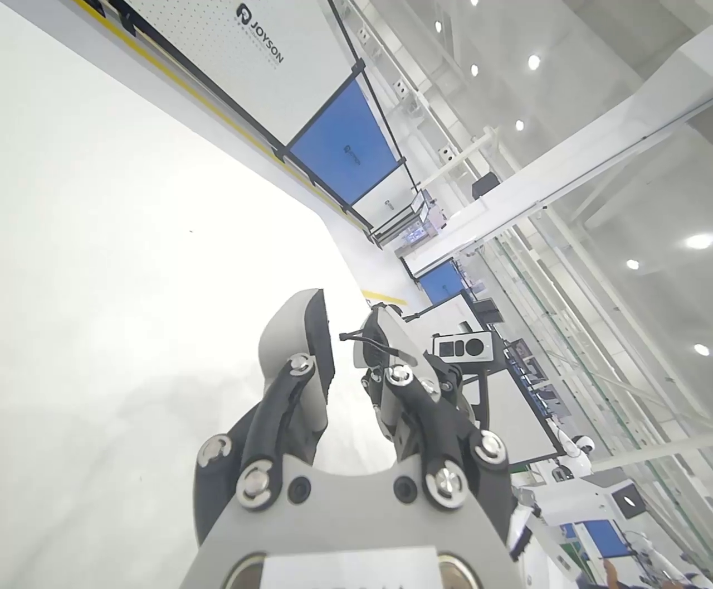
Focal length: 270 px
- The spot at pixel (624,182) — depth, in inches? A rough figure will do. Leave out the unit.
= 119
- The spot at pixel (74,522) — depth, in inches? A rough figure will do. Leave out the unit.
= 5
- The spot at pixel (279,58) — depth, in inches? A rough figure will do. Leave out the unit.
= 66
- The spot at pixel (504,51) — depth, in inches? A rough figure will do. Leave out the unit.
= 137
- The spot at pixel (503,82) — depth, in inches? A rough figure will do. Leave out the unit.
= 149
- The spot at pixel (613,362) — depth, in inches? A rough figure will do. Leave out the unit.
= 154
